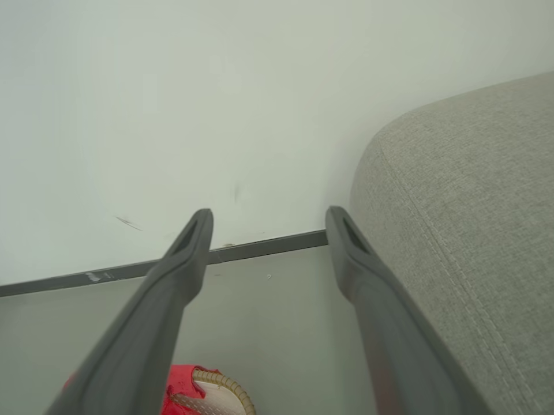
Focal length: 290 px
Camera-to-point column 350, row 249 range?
8.5cm
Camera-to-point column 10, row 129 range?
43.5cm
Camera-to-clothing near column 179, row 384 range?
34.4cm
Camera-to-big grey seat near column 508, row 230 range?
17.1cm
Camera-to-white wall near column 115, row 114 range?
42.9cm
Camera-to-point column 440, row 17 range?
35.5cm
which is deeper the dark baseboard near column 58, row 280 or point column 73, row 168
the dark baseboard near column 58, row 280
